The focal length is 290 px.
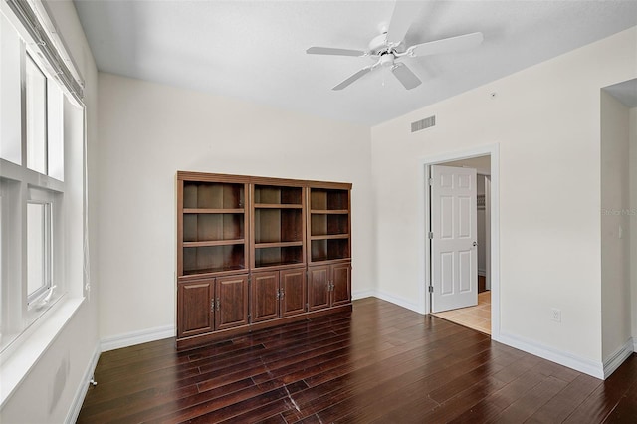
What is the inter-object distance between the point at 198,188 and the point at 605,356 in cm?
422

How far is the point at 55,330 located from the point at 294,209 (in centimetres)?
262

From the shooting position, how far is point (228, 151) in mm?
3633

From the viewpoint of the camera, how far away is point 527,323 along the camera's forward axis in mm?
2916

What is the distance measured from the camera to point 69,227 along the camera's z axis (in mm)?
2131

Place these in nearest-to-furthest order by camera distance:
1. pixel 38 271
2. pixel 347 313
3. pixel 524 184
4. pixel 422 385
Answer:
pixel 38 271
pixel 422 385
pixel 524 184
pixel 347 313

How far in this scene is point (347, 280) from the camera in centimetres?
408

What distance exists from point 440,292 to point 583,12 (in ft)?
10.6

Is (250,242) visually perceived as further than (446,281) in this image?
No

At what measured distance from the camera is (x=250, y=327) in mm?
3305

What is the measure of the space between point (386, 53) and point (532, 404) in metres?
2.83

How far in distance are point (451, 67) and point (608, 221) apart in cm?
196

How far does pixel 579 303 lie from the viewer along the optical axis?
2566mm

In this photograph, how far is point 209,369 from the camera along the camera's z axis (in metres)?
2.56

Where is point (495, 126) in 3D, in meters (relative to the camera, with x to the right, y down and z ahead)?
(1.92, -0.92, 3.18)

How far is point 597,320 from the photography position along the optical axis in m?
2.47

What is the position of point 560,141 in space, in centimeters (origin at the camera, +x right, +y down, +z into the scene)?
(222, -64, 268)

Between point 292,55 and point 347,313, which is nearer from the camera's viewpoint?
point 292,55

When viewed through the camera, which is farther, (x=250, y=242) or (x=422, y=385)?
(x=250, y=242)

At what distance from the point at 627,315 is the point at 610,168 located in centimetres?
146

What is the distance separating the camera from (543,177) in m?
2.79

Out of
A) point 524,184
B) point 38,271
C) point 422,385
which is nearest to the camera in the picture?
point 38,271

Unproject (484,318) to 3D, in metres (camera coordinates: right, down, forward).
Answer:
(2.14, 1.38, 3.79)
